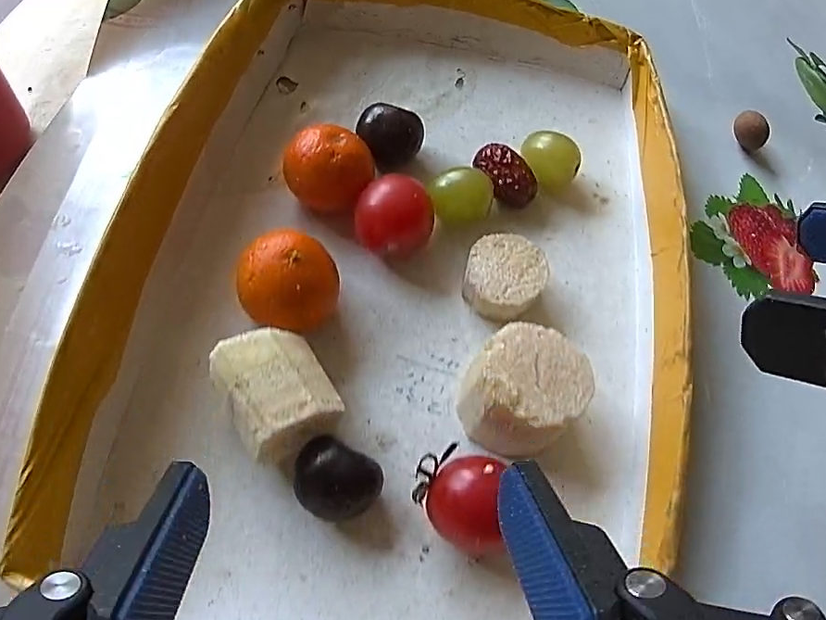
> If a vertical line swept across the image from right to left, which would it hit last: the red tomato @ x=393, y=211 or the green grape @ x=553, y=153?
the red tomato
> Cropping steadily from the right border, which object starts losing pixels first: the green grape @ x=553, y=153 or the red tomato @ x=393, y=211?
the green grape
